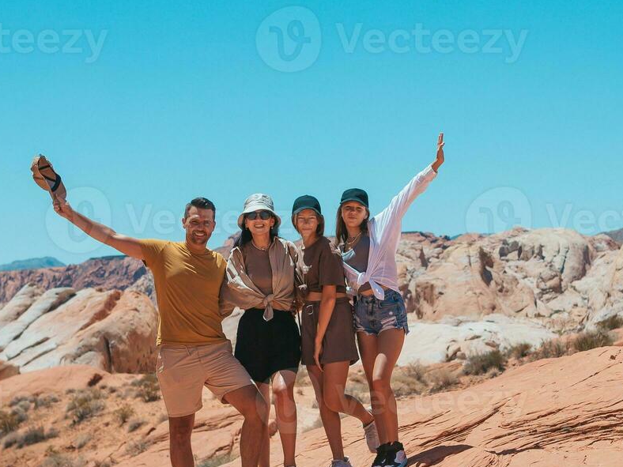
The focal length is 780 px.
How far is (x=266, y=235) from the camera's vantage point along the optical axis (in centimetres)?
582

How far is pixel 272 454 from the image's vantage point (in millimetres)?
8793

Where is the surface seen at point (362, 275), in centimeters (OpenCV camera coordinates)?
(39, 32, 589)

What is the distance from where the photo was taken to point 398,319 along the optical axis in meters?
6.00

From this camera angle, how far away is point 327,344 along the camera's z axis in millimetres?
5851

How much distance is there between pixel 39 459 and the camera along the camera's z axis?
16.4 m

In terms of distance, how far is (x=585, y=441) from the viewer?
5.19m

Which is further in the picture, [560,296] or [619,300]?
[560,296]

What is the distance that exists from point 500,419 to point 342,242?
74.8 inches

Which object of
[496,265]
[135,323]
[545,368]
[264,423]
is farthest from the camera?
[496,265]

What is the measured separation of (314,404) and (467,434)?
931cm

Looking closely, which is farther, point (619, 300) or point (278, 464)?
point (619, 300)

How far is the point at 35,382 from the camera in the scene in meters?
21.3

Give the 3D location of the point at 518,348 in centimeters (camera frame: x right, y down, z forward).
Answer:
(466, 259, 1729)

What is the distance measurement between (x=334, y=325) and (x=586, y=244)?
60.2m

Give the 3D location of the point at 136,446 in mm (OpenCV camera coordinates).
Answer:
(-3433, 4202, 15374)

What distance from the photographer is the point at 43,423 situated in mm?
18474

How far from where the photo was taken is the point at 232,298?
230 inches

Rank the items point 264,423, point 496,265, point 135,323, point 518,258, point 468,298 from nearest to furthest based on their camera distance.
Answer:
point 264,423 → point 135,323 → point 468,298 → point 496,265 → point 518,258

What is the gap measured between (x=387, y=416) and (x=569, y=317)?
32497 millimetres

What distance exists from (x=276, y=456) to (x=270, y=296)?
11.4 ft

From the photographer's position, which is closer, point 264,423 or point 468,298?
point 264,423

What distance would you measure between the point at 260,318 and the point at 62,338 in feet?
74.3
